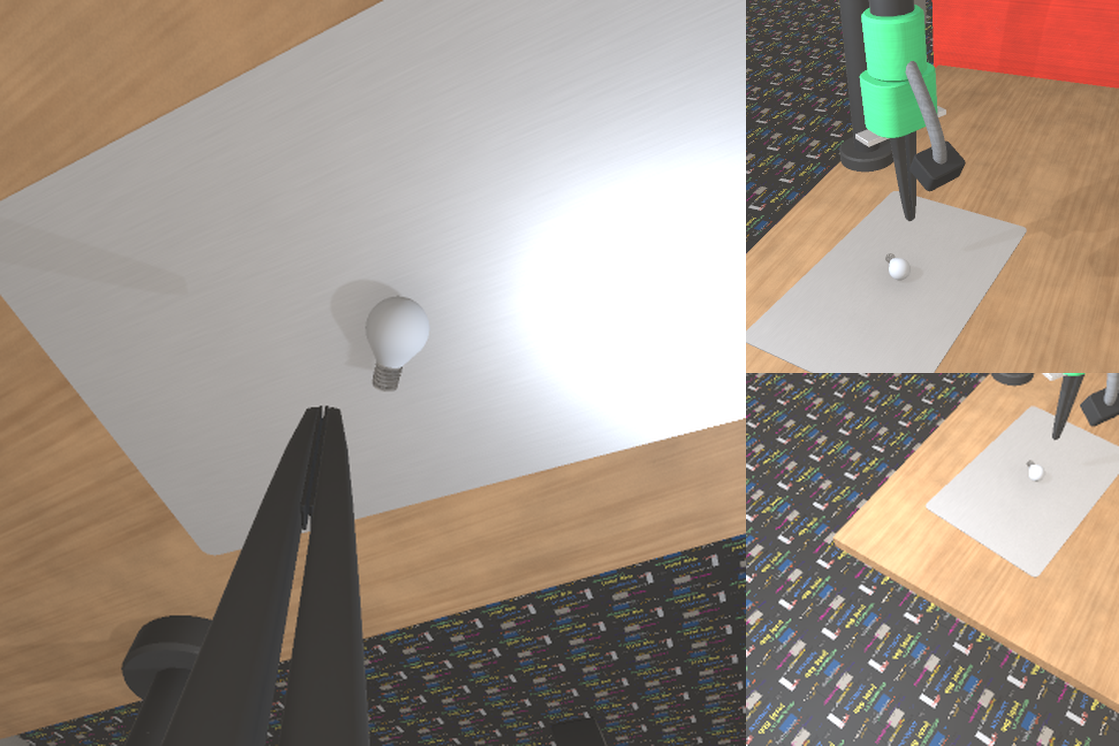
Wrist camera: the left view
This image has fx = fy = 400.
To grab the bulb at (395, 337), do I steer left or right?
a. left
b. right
b
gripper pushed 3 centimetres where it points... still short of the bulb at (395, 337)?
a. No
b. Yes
b
